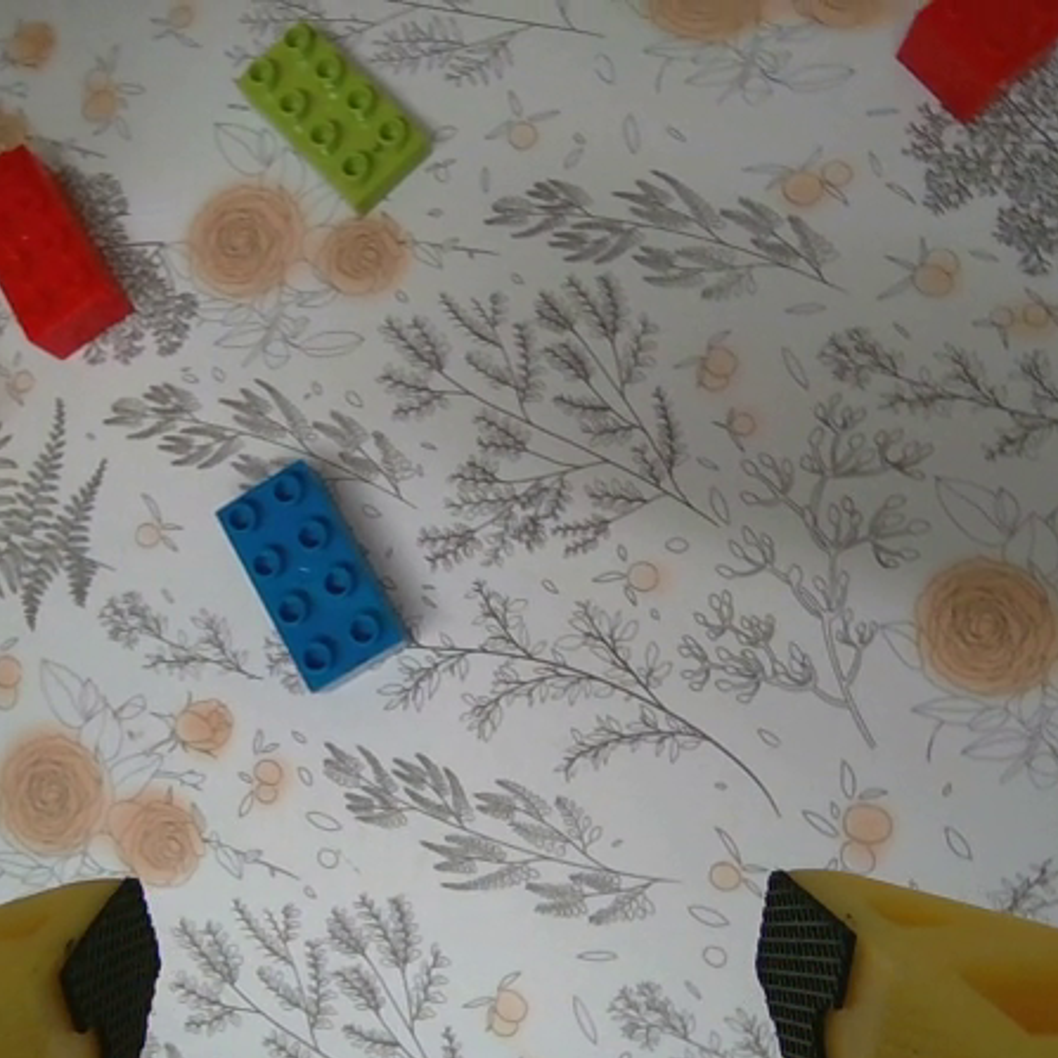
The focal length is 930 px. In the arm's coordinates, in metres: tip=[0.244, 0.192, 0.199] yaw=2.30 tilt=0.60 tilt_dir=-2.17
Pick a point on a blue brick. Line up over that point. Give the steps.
Blue brick: at (306, 566)
Spot straight below the gripper: (556, 775)
Offset right in the picture ~ -0.070 m
Offset up in the picture ~ 0.063 m
Picture right, in the arm's axes = (cos(yaw), sin(yaw)) = (cos(2.30), sin(2.30)) = (-0.666, 0.746)
Picture up, in the arm's axes = (-sin(yaw), cos(yaw)) = (-0.746, -0.666)
Move = offset right * picture right + offset up * picture up = -0.070 * (-0.666, 0.746) + 0.063 * (-0.746, -0.666) = (0.000, -0.094) m
Target = tip + move = (0.244, 0.192) + (0.000, -0.094) = (0.244, 0.098) m
Distance to move = sqrt(0.000**2 + (-0.094)**2) = 0.094 m
Lined up before moving (within 0.02 m)? 0.094 >= 0.02, so no
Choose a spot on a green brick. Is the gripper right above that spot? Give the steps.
Green brick: at (315, 95)
Spot straight below the gripper: (556, 775)
Offset right in the picture ~ -0.069 m
Offset up in the picture ~ 0.220 m
Picture right, in the arm's axes = (cos(yaw), sin(yaw)) = (cos(2.30), sin(2.30)) = (-0.666, 0.746)
Picture up, in the arm's axes = (-sin(yaw), cos(yaw)) = (-0.746, -0.666)
Move = offset right * picture right + offset up * picture up = -0.069 * (-0.666, 0.746) + 0.220 * (-0.746, -0.666) = (-0.118, -0.198) m
Target = tip + move = (0.244, 0.192) + (-0.118, -0.198) = (0.126, -0.006) m
Distance to move = sqrt((-0.118)**2 + (-0.198)**2) = 0.230 m
Lined up (within 0.02 m)? 0.230 >= 0.02, so no
